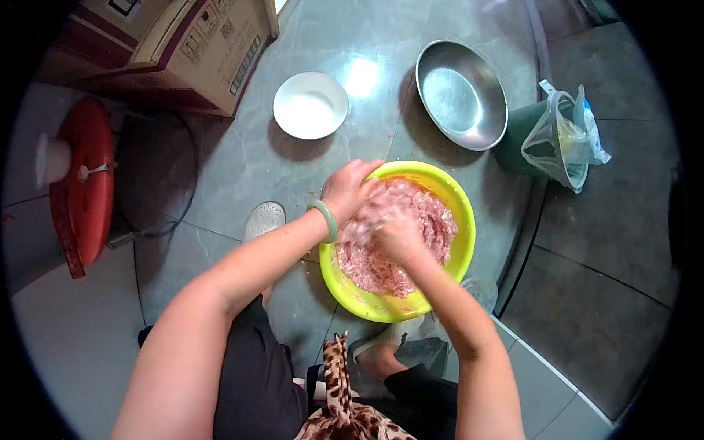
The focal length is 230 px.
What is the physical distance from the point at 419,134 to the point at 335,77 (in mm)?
257

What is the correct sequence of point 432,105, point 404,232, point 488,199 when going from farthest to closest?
point 488,199, point 432,105, point 404,232

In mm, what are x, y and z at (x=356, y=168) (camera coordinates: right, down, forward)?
(23, -83, 369)

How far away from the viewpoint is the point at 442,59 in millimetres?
448

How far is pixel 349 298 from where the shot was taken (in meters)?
0.449

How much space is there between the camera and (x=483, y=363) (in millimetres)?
205

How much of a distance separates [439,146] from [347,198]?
1.146ft

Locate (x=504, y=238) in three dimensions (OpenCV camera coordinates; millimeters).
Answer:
(565, 69, 635)

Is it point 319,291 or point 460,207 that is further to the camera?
point 319,291

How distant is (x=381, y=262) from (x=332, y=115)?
0.348m

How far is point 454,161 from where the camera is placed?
21.73 inches

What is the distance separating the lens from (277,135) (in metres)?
0.483

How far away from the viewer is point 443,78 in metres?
0.499

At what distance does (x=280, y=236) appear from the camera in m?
0.280

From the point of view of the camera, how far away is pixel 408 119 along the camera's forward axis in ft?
1.696

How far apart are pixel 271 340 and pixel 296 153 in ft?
1.276

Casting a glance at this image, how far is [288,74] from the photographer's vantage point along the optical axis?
17.70 inches

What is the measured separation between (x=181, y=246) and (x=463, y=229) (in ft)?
2.329

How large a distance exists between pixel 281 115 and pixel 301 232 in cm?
25.7

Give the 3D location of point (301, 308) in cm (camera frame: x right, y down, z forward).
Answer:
(-11.2, 24.3, 56.8)

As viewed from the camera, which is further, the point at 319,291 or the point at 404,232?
the point at 319,291

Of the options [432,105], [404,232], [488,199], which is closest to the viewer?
[404,232]
